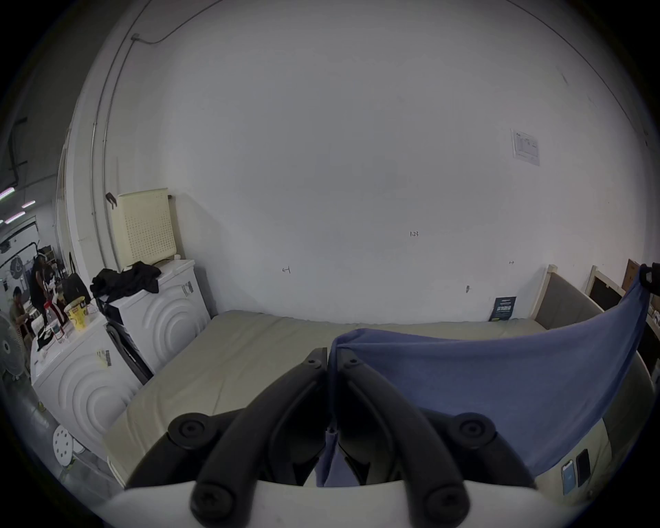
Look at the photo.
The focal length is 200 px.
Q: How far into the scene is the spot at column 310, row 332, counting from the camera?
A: 93.1 cm
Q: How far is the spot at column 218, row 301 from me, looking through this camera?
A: 124.1 cm
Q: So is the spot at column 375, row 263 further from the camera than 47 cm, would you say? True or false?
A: True
